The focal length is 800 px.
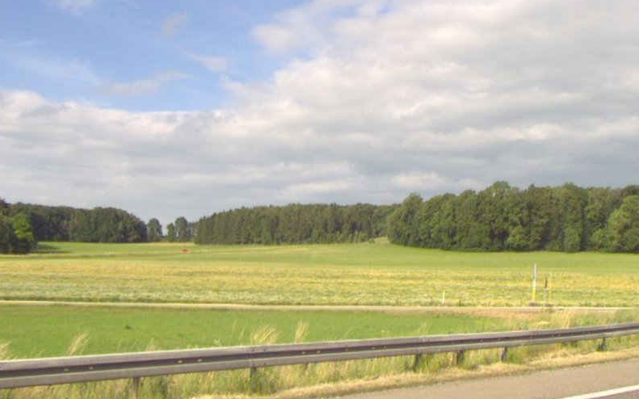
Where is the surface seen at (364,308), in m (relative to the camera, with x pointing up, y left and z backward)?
(-8.19, -3.48, -62.60)

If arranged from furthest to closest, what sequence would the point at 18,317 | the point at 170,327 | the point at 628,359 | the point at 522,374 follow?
the point at 18,317 > the point at 170,327 > the point at 628,359 > the point at 522,374

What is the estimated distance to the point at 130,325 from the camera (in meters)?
46.7

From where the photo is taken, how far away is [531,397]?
11.5m

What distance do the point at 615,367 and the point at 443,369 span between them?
3.96 metres

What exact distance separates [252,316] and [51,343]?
76.3ft

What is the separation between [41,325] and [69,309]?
14.2 meters

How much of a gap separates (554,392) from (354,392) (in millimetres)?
3048

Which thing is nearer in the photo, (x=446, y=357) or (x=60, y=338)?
(x=446, y=357)

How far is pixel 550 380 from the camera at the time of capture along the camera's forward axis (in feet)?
45.3

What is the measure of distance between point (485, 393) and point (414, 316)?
4767 centimetres

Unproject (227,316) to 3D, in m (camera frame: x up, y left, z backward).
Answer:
(-8.17, 6.73, -57.83)

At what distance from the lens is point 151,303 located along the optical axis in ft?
221

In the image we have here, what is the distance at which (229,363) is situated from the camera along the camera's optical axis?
11.0 m

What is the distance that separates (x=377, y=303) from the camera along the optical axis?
72380 millimetres

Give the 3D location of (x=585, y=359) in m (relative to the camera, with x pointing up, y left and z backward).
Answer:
(-3.34, -5.71, -17.32)

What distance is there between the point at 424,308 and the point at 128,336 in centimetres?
2849

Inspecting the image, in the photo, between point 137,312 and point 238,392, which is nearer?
point 238,392

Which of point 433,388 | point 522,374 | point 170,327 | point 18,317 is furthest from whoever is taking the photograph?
point 18,317

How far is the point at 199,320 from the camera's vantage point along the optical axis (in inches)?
2094

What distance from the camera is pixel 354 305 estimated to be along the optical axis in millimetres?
65636

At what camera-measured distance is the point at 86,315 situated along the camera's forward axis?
58.4 m

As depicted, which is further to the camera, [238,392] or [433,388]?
[433,388]
